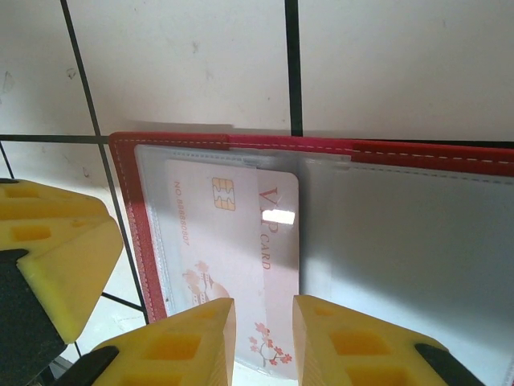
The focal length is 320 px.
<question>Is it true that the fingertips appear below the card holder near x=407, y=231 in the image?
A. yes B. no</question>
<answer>A. yes</answer>
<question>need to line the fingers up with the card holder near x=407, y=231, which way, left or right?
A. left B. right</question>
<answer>B. right</answer>
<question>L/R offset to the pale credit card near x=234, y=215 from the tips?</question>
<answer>Left by 0.4 in</answer>
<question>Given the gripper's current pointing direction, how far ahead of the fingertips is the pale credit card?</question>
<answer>1.0 in</answer>
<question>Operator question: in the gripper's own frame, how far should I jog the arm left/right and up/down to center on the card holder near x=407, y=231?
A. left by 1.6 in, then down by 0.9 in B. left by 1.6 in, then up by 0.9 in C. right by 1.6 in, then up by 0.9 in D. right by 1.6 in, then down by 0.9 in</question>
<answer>C. right by 1.6 in, then up by 0.9 in</answer>
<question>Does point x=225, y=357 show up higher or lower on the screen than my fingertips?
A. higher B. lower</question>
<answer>B. lower</answer>
